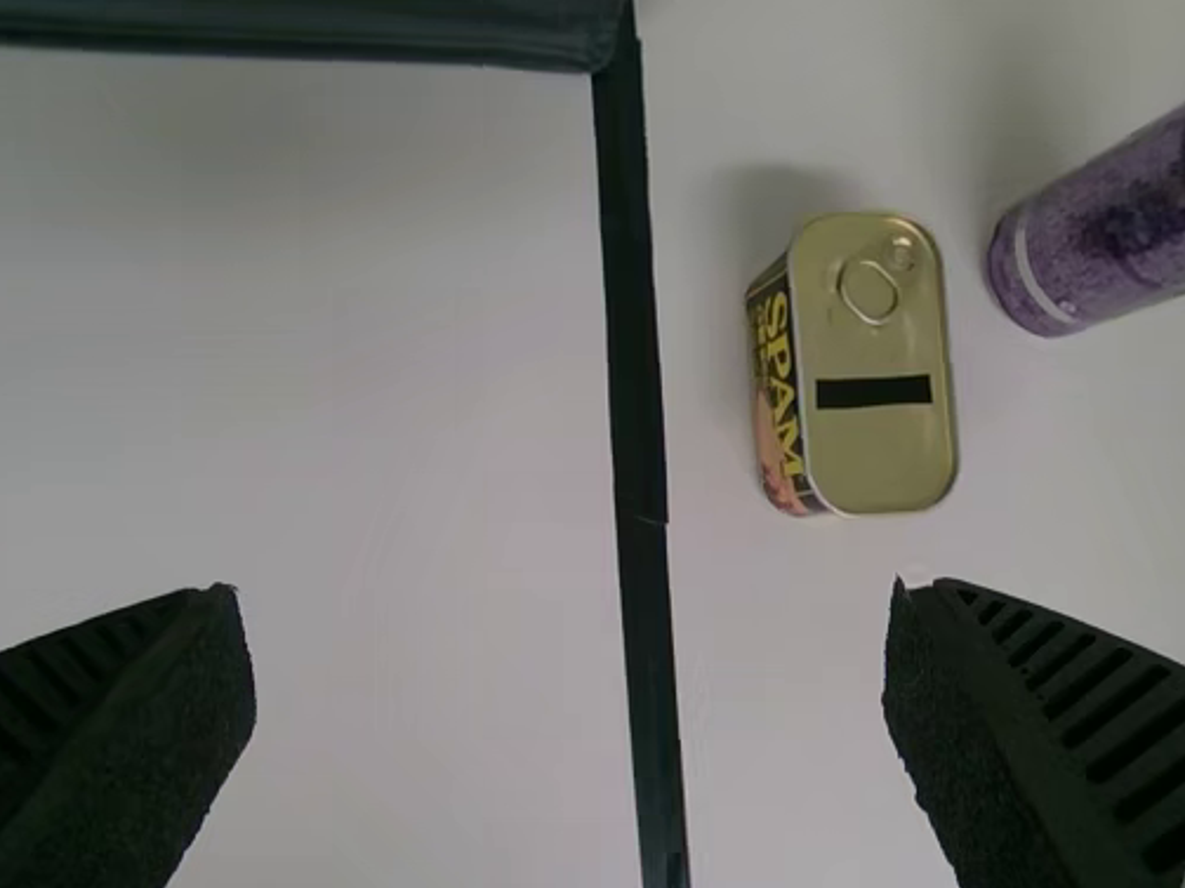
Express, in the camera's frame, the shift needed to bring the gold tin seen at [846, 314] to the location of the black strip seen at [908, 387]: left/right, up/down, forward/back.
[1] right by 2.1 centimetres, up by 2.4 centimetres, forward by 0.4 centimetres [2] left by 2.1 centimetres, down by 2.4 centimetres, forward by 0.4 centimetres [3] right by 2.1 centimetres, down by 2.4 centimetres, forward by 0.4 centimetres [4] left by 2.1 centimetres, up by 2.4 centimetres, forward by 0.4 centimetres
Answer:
[3] right by 2.1 centimetres, down by 2.4 centimetres, forward by 0.4 centimetres
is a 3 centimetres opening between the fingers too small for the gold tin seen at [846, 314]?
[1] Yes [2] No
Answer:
[1] Yes
